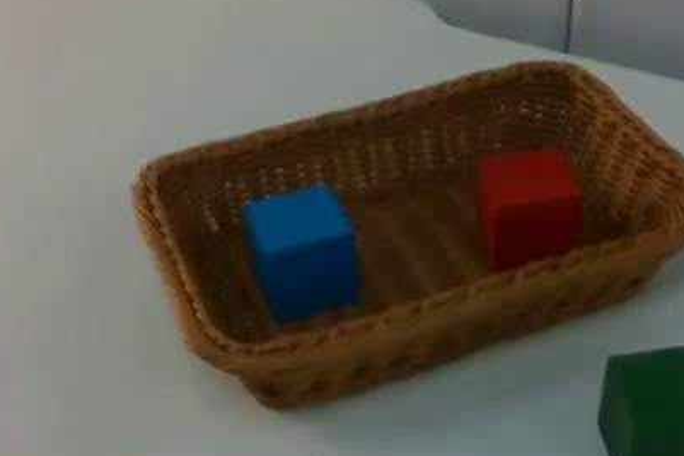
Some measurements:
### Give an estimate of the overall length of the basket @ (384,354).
29.0 centimeters

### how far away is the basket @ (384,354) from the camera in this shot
52.9 centimeters

